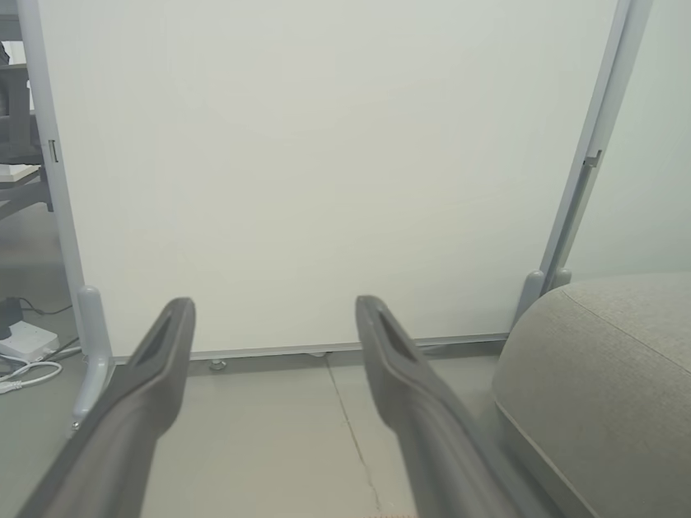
Tell me which of point (84, 65) and point (335, 352) sits nearer to the lens. point (84, 65)
What is the distance between the camera and point (497, 194), in centimeters? Leave out the unit. 80.8
Work out whether point (646, 456) or point (446, 244) is the more distant one. point (446, 244)
Tell me if point (377, 35) is beyond 100 centimetres from the camera. Yes or no? no
Point (72, 383) — depth, in centimeters? Leave out the unit. 73.4
